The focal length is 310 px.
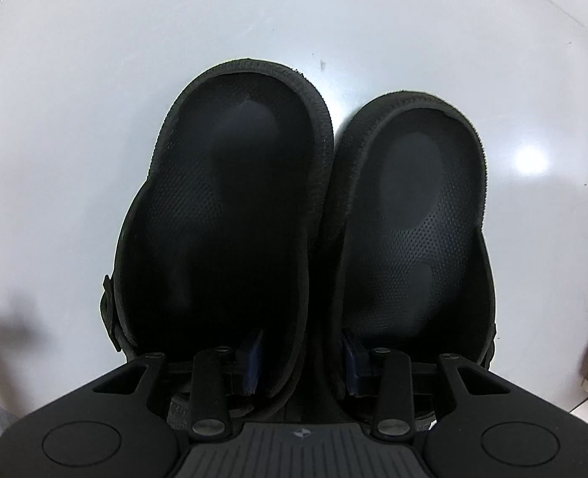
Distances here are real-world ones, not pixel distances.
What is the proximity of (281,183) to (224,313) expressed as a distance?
0.186 ft

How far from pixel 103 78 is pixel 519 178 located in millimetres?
267

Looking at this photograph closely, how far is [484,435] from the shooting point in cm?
4.5

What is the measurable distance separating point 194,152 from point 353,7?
11.5 cm

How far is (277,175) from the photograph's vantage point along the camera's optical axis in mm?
117

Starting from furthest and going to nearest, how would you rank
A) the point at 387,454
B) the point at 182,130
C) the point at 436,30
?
the point at 436,30 > the point at 182,130 > the point at 387,454

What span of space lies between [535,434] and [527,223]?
0.20 m

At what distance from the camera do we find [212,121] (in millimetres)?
113

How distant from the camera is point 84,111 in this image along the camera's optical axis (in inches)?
5.31

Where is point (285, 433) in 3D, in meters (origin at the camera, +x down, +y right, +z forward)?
(0.038, -0.002, 0.052)

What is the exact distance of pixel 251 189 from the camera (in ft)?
0.39

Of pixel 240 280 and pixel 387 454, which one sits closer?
pixel 387 454

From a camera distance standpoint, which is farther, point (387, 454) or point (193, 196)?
point (193, 196)

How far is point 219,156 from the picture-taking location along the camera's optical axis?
0.12 m

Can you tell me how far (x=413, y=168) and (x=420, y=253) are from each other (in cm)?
3.6

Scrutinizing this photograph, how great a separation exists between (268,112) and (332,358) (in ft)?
0.31

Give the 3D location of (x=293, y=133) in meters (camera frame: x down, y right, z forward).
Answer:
(-0.039, 0.000, 0.113)

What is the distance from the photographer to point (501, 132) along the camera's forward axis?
0.545ft

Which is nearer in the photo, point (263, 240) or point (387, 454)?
point (387, 454)

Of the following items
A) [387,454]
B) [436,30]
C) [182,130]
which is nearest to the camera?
[387,454]

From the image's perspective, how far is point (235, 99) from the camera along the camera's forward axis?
11.2cm

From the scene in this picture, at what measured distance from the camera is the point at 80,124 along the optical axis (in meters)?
0.14

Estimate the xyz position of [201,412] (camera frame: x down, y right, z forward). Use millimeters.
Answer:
(37, -20, 58)
